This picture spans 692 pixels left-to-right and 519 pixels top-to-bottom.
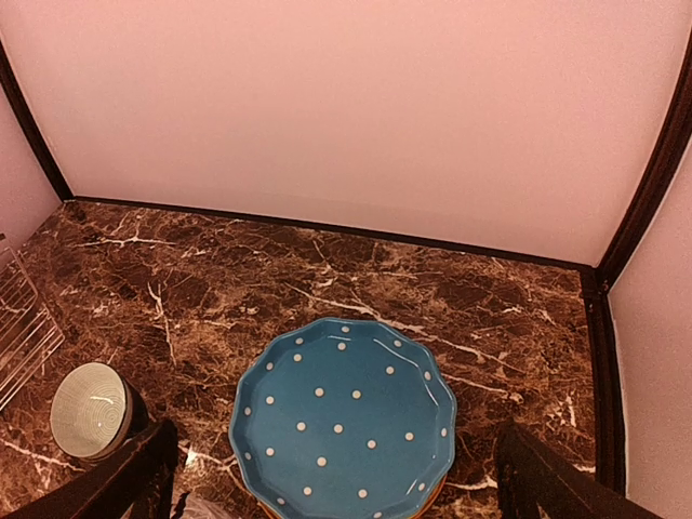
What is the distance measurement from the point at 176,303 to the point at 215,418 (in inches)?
7.63

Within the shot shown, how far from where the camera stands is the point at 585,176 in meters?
0.41

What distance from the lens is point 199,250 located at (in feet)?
1.89

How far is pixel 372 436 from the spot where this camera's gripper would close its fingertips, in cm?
22.9

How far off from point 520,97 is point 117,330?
24.65 inches

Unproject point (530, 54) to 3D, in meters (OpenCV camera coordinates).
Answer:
(0.220, -0.233, 0.336)

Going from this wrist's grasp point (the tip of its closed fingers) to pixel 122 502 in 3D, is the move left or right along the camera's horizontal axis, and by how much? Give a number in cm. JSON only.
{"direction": "left", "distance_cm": 4.9}

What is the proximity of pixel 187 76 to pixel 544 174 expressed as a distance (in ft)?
1.74

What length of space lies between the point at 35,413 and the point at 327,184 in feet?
1.85

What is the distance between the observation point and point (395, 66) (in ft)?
1.31

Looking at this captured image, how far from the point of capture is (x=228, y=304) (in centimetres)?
49.5

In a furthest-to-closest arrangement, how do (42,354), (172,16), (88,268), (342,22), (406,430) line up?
(88,268) → (42,354) → (172,16) → (342,22) → (406,430)

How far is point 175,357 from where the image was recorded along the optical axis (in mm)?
439

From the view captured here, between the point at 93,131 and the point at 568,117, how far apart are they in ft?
2.70

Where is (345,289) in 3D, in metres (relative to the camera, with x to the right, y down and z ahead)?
(0.012, 0.039, 0.496)

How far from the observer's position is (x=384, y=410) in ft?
1.01

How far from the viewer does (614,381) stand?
0.37m

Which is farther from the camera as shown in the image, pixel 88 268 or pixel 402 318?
pixel 88 268

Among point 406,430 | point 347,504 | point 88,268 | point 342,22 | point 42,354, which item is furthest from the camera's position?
point 88,268

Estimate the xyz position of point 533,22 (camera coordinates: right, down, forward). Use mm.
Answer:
(216, -261, 308)

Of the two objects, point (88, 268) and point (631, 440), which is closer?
point (631, 440)

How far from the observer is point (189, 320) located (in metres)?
0.48

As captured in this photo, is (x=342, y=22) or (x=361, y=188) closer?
(x=342, y=22)

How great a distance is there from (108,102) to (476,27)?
2.026 ft

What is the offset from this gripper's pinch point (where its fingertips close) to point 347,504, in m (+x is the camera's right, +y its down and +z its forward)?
(0.009, 0.152, 0.171)

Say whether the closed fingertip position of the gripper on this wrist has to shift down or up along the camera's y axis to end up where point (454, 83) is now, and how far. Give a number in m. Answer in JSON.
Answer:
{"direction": "up", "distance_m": 0.263}

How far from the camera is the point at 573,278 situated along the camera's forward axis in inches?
18.42
